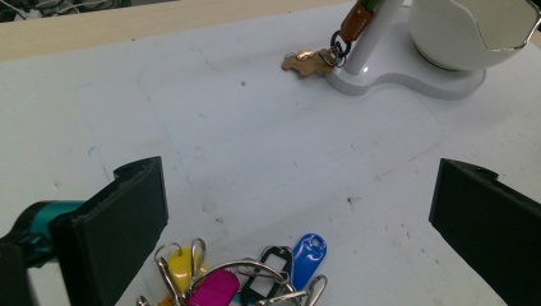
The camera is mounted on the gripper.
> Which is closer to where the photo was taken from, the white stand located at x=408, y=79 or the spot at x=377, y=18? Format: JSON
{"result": "spot at x=377, y=18"}
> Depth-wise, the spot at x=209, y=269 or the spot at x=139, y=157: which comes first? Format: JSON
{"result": "spot at x=209, y=269"}
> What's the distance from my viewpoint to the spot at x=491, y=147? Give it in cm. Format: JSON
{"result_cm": 31.9}
